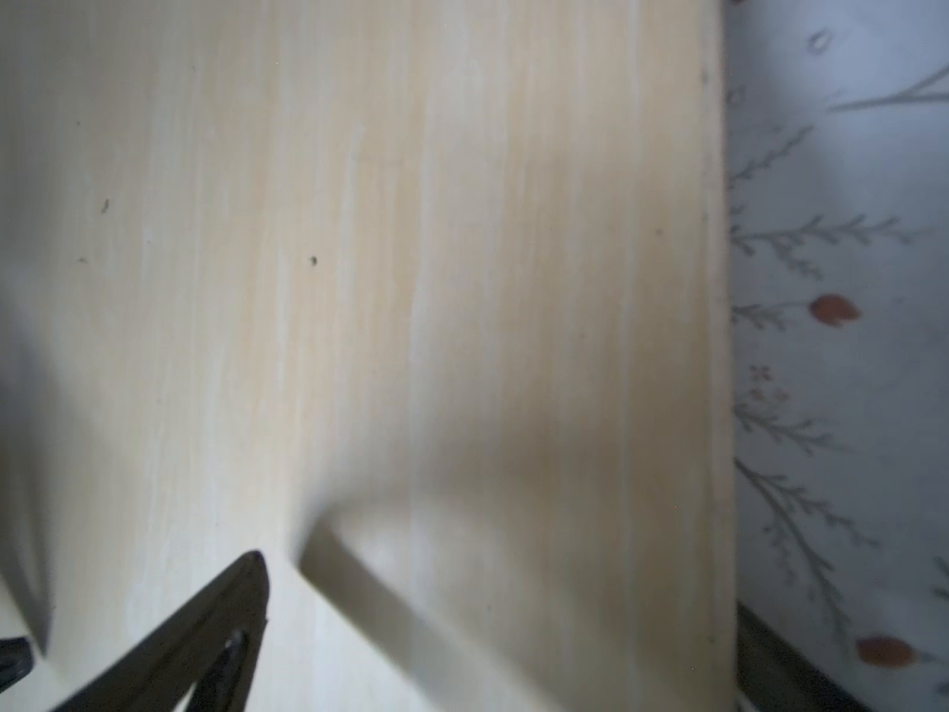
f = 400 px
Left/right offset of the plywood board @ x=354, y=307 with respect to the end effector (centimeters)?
Left: 2.7 cm

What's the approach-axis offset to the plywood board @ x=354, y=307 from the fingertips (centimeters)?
About 2.6 cm

